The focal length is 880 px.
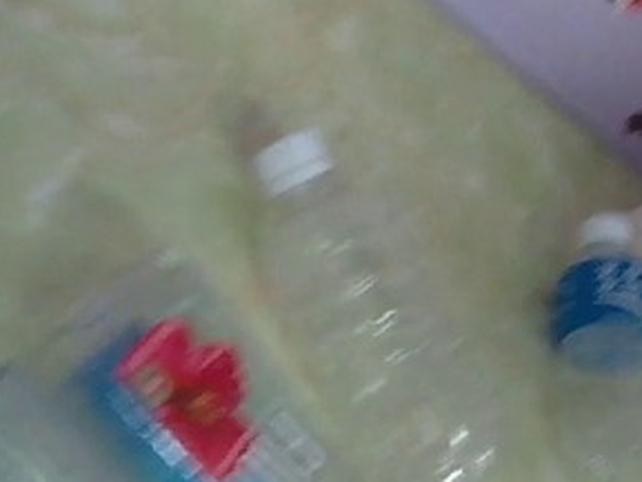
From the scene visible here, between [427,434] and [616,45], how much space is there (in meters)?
0.40

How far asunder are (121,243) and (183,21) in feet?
0.40

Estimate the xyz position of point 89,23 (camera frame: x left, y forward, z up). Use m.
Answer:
(0.099, 0.373, 0.094)

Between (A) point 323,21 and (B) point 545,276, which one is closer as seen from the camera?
(A) point 323,21

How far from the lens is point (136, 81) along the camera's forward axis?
0.38m

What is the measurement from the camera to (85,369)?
28.1 centimetres

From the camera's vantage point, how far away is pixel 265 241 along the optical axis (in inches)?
15.18

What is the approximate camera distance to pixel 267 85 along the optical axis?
1.432ft

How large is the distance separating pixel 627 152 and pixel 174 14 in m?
0.46

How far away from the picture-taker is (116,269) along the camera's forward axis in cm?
34.5

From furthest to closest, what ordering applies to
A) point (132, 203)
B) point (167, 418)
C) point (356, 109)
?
1. point (356, 109)
2. point (132, 203)
3. point (167, 418)

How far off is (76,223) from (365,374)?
12.7 centimetres

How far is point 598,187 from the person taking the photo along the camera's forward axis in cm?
64.7

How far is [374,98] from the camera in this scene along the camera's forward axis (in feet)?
1.61

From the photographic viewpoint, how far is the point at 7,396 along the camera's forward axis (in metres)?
0.25

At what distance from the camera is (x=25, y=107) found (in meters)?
0.34

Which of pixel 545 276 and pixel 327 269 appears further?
pixel 545 276

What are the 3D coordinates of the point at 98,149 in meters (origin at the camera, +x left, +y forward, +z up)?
(0.089, 0.357, 0.037)

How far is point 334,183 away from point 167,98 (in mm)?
84

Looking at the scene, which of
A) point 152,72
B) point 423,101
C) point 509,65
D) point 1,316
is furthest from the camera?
point 509,65

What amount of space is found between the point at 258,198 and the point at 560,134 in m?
0.31

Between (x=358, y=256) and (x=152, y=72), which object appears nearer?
(x=358, y=256)

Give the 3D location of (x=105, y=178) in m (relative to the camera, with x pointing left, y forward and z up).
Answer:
(0.086, 0.354, 0.026)
